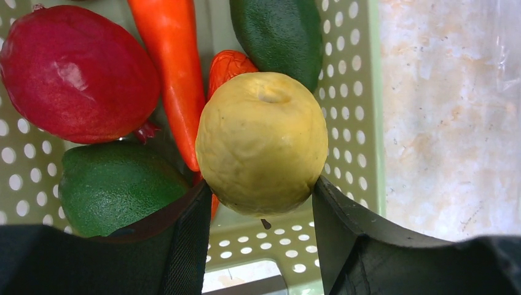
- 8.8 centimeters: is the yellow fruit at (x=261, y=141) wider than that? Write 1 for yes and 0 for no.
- 0
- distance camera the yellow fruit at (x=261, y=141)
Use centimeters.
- The yellow fruit at (x=261, y=141) sits about 11 centimeters away.
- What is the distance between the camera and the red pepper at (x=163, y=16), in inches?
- 6 inches from the camera.
